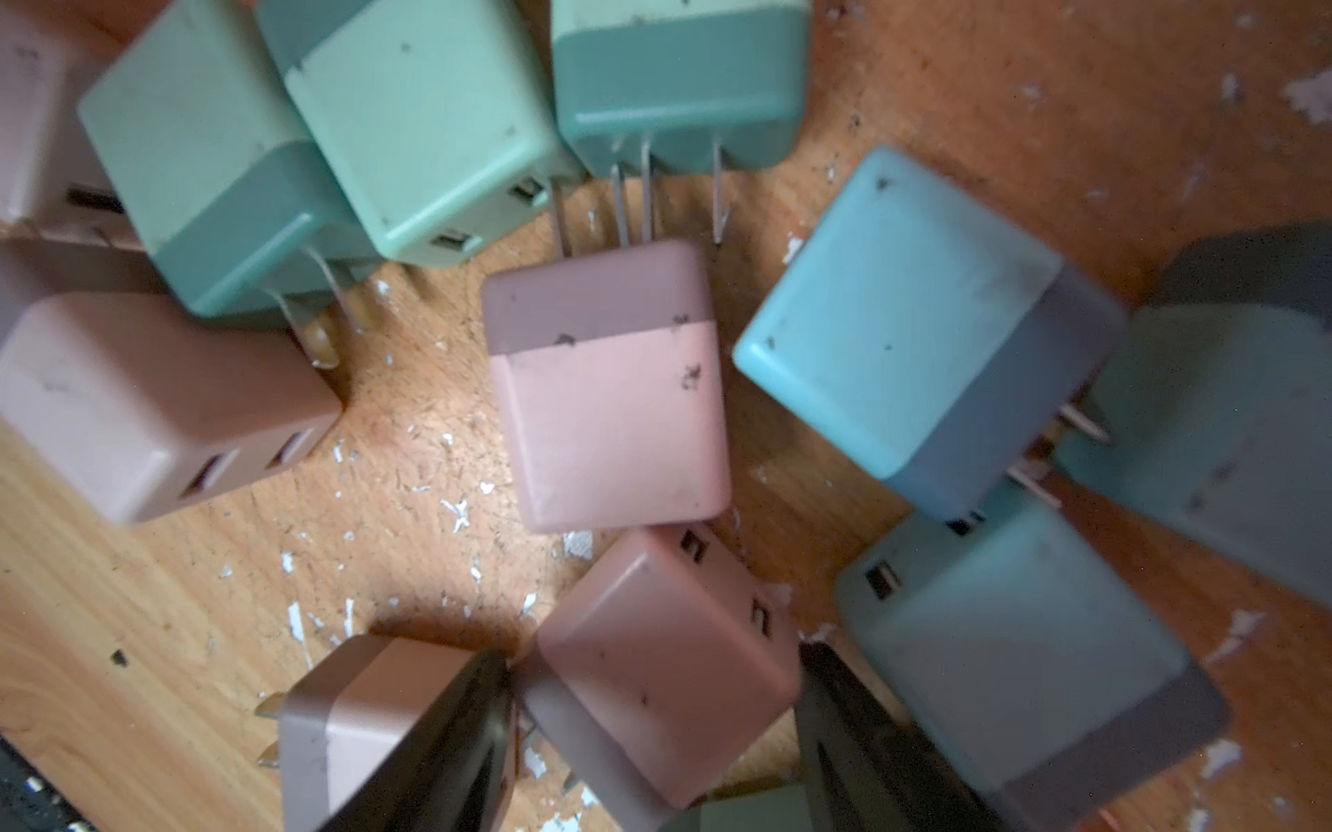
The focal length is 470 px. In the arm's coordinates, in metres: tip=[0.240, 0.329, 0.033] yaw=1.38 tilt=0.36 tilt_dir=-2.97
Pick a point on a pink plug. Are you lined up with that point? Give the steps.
Pink plug: pixel (664, 669)
Where the gripper would land: (654, 671)
Offset right in the picture: about 0.004 m
Offset up in the picture: about 0.008 m
Picture right, in the arm's axes = (cos(yaw), sin(yaw)) = (cos(1.38), sin(1.38)) = (0.190, 0.982)
Picture up, in the arm's axes = (-sin(yaw), cos(yaw)) = (-0.982, 0.190)
Move = offset right * picture right + offset up * picture up = 0.004 * (0.190, 0.982) + 0.008 * (-0.982, 0.190) = (-0.007, 0.005) m
Target = tip + move = (0.240, 0.329) + (-0.007, 0.005) = (0.233, 0.334) m
Length of the move = sqrt((-0.007)^2 + 0.005^2) = 0.009 m
Lined up (within 0.02 m)? 0.009 < 0.02, so yes
